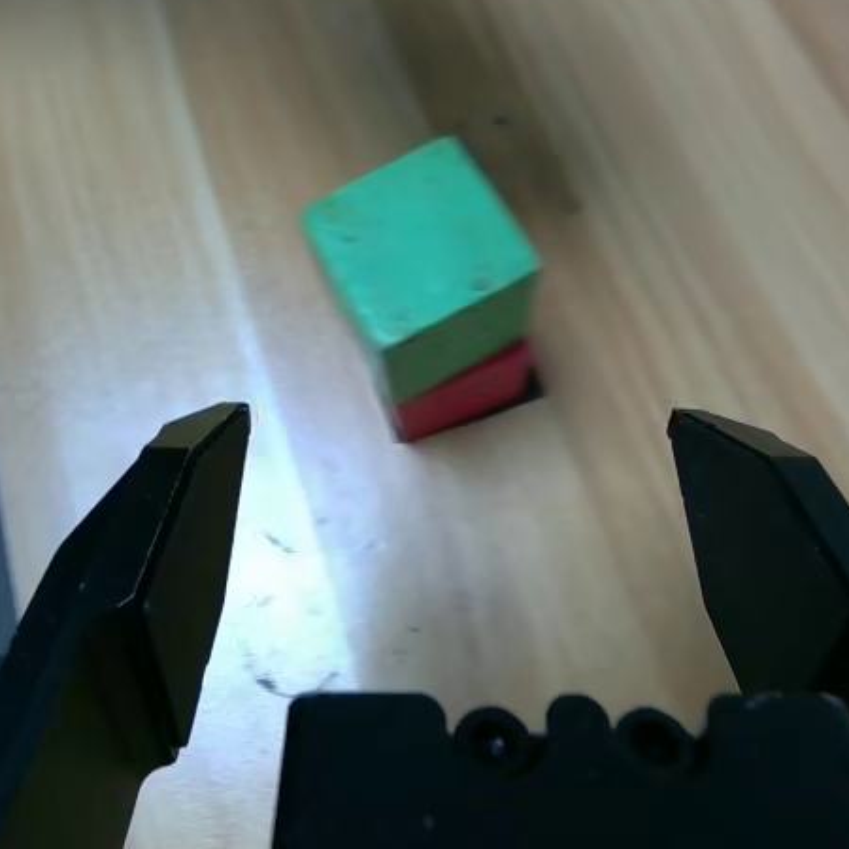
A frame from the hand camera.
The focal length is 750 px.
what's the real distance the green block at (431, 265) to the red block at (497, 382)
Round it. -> About 5cm.
